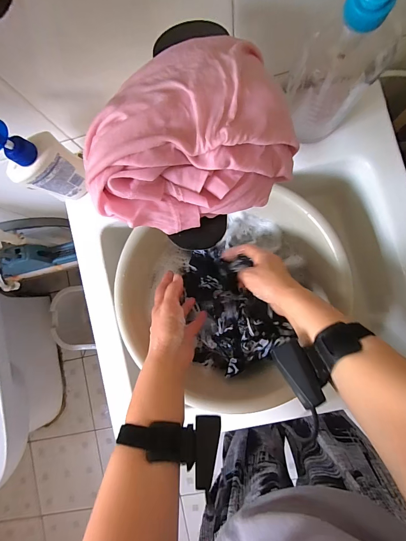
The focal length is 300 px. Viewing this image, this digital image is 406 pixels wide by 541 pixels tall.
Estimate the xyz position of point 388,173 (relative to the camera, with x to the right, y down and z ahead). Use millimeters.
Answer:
(254, -133, 415)

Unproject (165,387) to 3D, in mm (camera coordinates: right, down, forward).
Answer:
(-43, 132, 340)

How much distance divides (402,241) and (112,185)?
404mm

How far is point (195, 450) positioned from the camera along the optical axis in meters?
0.318

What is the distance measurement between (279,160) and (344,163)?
0.277m

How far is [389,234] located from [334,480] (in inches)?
13.95

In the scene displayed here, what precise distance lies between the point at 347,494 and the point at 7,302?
1093mm

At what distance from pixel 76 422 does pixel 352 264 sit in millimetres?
1386

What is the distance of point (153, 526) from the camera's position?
263mm

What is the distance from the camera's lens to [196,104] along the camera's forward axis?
18.5 cm

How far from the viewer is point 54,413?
4.269 feet

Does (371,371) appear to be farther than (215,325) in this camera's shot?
No

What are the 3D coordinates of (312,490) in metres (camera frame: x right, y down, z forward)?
(0.130, 0.262, 0.360)

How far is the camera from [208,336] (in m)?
0.503

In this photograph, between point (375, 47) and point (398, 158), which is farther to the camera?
point (398, 158)

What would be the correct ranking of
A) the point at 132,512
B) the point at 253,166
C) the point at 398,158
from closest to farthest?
the point at 253,166
the point at 132,512
the point at 398,158

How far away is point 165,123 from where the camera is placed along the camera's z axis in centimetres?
18.6

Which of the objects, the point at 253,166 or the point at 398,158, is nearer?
the point at 253,166

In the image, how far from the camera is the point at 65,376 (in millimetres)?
1330

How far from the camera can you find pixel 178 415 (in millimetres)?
332

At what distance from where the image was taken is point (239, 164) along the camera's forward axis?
200 millimetres

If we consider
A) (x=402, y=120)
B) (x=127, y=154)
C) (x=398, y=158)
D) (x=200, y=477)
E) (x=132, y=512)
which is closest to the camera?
(x=127, y=154)

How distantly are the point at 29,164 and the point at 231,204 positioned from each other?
289 mm
